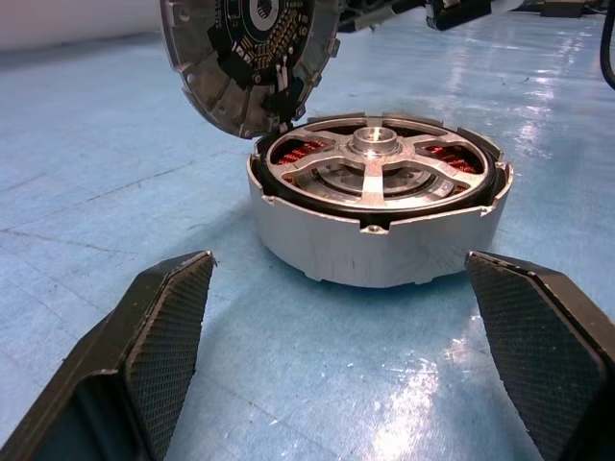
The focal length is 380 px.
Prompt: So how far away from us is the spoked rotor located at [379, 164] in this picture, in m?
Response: The camera is 0.131 metres from the spoked rotor located at [379, 164].

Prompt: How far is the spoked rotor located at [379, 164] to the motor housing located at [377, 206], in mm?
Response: approx 26 millimetres

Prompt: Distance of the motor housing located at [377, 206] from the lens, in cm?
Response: 11.1 centimetres from the camera.

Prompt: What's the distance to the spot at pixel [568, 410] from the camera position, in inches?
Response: About 2.5 inches.

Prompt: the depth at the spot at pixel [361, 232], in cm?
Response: Roughly 10.5 centimetres from the viewpoint.

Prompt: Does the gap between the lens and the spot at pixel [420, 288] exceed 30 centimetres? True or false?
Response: False

